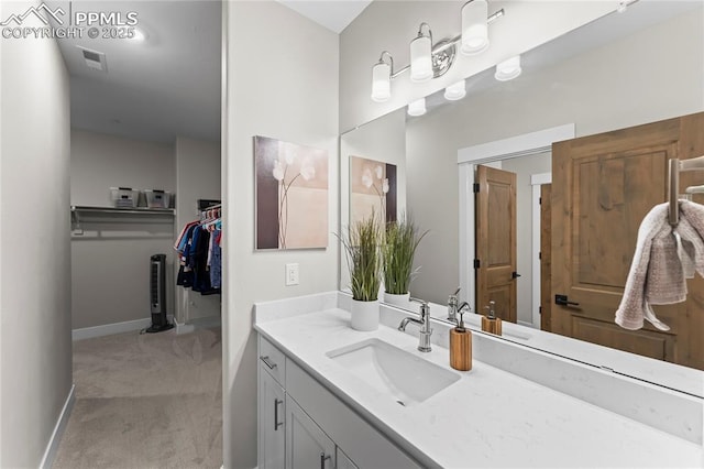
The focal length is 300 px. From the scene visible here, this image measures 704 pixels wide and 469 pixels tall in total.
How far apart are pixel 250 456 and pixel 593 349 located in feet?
5.35

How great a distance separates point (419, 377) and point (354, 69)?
1.67 meters

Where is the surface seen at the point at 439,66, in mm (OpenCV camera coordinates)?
(384, -736, 1312)

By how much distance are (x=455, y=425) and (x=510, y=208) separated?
74cm

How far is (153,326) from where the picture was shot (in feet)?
12.9

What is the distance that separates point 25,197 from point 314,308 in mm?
1474

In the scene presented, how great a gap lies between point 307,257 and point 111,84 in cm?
238

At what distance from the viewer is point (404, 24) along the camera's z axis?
4.84 ft

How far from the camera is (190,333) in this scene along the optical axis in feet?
12.9

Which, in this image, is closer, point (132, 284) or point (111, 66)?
point (111, 66)

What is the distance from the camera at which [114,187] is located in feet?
12.5

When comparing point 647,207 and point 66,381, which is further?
point 66,381

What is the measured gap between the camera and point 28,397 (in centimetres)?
141

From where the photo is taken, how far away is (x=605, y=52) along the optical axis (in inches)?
34.0

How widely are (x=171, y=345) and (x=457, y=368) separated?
3.61 metres

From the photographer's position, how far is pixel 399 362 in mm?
1217

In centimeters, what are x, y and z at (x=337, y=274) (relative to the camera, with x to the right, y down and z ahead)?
(-9, 26, 190)

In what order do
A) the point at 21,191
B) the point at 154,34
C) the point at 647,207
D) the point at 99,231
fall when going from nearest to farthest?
the point at 647,207
the point at 21,191
the point at 154,34
the point at 99,231

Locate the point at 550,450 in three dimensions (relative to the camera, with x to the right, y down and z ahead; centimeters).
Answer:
(44, 48, 67)

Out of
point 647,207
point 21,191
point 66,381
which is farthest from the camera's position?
point 66,381

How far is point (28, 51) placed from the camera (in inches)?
55.2

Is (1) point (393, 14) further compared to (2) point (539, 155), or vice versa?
(1) point (393, 14)

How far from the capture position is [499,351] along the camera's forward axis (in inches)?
41.8
